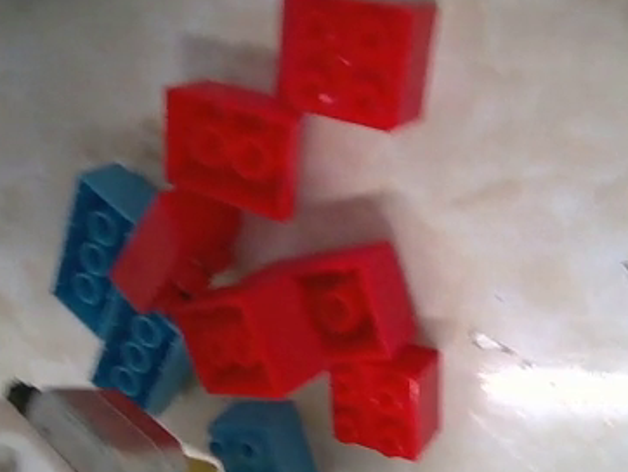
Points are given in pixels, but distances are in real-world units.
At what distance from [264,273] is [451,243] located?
6.1cm

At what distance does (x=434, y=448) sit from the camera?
232 mm

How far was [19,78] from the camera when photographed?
29.2 cm

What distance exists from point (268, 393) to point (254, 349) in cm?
1.3

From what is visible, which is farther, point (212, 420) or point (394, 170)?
point (212, 420)

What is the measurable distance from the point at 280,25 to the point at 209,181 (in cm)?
5.4

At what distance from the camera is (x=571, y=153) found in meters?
0.178

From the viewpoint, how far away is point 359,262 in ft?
0.648

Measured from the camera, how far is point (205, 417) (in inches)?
11.52

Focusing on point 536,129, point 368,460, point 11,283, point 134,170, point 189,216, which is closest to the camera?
point 536,129

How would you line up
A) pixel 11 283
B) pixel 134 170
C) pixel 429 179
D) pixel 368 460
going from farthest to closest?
pixel 11 283, pixel 134 170, pixel 368 460, pixel 429 179

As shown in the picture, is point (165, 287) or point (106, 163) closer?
point (165, 287)

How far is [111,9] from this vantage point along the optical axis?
25.1cm

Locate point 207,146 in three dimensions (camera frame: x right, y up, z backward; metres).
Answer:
(-0.033, 0.028, -0.217)

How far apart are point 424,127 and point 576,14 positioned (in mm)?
50

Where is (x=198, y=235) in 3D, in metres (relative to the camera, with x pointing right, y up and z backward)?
(-0.038, 0.000, -0.229)

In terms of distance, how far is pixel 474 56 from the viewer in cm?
18.4

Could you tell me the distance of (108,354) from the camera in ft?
0.914

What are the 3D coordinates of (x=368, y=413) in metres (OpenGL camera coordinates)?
(0.018, -0.057, -0.216)

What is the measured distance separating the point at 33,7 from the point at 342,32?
0.152 meters

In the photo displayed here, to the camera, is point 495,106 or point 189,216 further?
point 189,216

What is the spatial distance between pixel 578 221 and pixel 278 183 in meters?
0.086

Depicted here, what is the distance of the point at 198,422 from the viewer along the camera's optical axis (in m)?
0.297
